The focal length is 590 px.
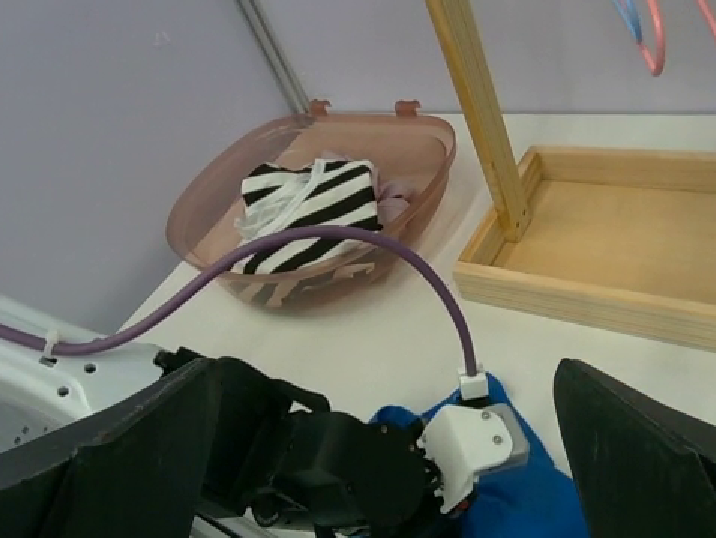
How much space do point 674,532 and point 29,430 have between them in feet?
1.78

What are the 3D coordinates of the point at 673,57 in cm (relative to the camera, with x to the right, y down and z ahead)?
(40.9, -27.3, 74.3)

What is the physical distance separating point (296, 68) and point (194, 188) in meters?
0.37

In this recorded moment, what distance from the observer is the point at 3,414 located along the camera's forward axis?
0.48m

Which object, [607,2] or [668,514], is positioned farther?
[607,2]

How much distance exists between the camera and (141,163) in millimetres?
978

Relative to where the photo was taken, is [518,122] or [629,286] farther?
[518,122]

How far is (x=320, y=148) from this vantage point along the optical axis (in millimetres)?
978

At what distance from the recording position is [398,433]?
1.098 ft

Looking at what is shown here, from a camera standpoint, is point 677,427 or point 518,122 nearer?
point 677,427

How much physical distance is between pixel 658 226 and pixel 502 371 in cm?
25.5

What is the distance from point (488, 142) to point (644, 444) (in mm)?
569

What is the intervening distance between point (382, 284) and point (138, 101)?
1.657 ft

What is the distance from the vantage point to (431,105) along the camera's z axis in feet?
3.41

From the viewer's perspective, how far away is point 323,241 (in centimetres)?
74.7

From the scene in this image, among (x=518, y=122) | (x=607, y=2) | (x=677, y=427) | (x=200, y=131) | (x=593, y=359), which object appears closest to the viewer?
(x=677, y=427)

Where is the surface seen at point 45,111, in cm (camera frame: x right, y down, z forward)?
(-43.6, -21.9, 85.3)

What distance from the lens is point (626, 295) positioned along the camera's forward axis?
0.56 meters

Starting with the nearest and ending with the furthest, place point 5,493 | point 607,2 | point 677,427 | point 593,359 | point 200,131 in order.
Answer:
point 5,493, point 677,427, point 593,359, point 607,2, point 200,131

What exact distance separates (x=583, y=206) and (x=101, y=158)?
27.89 inches

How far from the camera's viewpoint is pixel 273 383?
384 millimetres

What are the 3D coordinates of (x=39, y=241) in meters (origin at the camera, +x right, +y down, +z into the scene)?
(-0.458, -0.039, 0.874)

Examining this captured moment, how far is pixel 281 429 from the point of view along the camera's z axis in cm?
36.4
